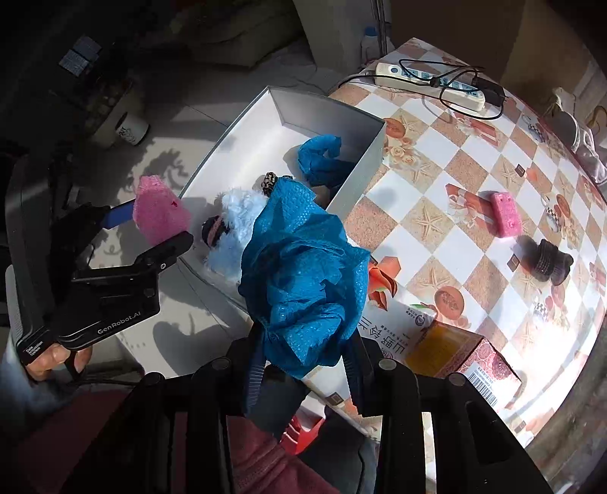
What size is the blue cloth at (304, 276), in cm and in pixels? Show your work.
Physical span: about 6.5 cm
Edge pixels: (264, 350), (337, 217)
Span in pixels = sqrt((337 - 264)^2 + (350 - 217)^2) = 152 px
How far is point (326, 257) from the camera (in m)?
0.085
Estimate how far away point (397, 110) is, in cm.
34.3
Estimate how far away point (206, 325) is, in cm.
100.8
